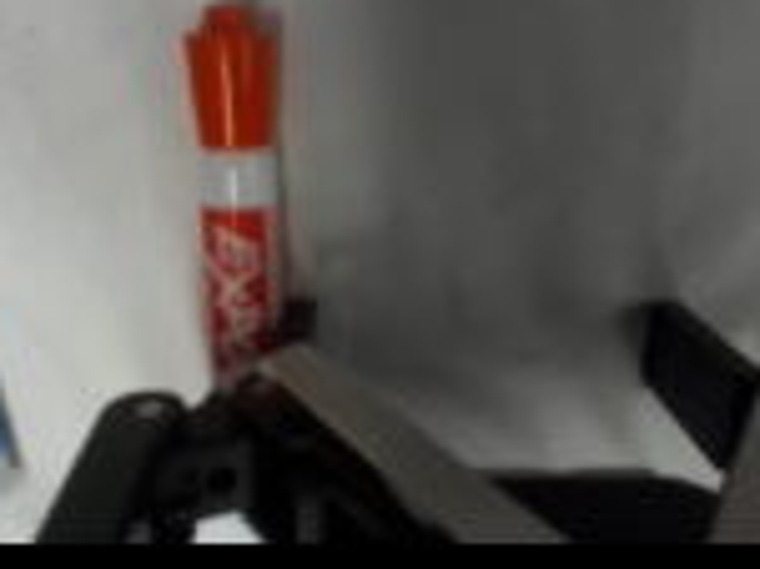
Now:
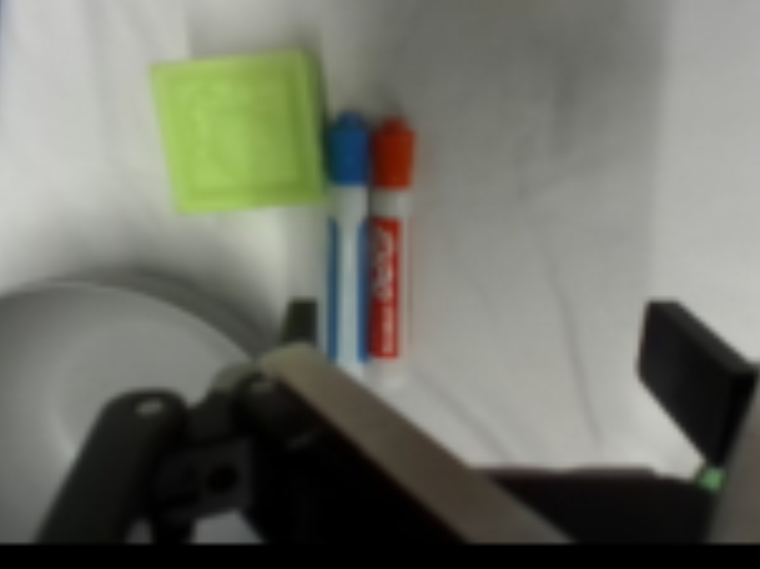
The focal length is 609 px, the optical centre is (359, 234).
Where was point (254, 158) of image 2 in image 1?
out of view
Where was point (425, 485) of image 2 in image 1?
on the gripper
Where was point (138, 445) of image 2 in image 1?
on the gripper
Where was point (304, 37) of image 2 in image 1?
out of view
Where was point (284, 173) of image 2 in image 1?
out of view
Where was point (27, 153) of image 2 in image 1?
out of view
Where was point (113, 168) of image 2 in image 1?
out of view
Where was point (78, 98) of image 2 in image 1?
out of view
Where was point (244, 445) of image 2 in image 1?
on the gripper
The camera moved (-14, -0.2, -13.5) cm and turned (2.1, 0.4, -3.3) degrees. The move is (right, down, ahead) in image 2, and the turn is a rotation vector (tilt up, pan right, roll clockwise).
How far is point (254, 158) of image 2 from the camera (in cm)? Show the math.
Same point in image 1: out of view, so can't triangulate
Depth ≈ 21.9 cm
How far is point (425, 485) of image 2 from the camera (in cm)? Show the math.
Same point in image 1: it moves with the camera, so can't triangulate
Depth ≈ 7.7 cm
